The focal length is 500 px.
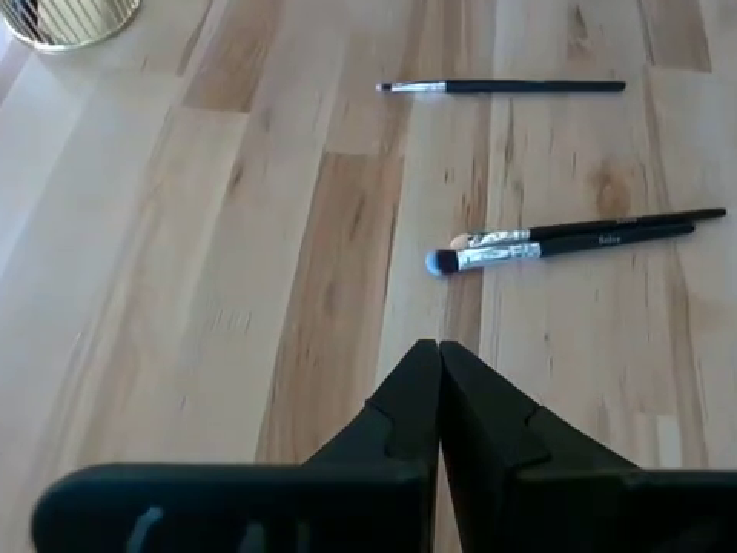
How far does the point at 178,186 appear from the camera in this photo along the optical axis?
260 mm

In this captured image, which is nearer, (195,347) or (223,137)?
(195,347)

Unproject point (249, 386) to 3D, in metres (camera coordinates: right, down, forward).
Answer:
(-0.051, 0.047, 0.217)

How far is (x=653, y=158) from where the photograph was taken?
26.2cm

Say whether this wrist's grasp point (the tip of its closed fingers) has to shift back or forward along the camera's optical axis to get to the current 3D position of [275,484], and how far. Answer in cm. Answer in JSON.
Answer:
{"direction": "back", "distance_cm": 7.4}

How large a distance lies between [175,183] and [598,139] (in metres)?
0.228

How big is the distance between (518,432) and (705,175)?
0.262 m

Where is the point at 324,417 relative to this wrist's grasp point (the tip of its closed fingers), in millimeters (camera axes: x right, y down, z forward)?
(-35, 39, 102)

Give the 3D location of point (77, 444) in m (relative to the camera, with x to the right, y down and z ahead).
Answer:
(-0.119, 0.069, 0.209)

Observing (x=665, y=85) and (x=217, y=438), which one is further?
(x=665, y=85)

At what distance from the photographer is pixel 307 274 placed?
23.8cm

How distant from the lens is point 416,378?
0.275 ft

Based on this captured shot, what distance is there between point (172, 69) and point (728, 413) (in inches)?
13.21

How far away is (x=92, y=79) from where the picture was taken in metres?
0.291

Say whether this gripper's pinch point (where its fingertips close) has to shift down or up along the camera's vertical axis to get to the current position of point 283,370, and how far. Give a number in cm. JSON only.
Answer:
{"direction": "down", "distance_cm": 2.1}

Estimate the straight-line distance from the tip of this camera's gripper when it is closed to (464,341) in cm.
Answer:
11.7

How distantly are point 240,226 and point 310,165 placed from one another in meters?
0.049

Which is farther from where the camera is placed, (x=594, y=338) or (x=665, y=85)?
(x=665, y=85)

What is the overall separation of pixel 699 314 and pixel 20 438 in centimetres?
30.3

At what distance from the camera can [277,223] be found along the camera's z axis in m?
0.250

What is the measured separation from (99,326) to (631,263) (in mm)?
252

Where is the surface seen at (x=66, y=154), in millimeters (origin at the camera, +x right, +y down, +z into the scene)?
(-158, -64, 270)

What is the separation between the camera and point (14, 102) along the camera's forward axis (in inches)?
11.22

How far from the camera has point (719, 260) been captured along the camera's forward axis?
0.236 metres

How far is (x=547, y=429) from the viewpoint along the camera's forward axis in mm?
66
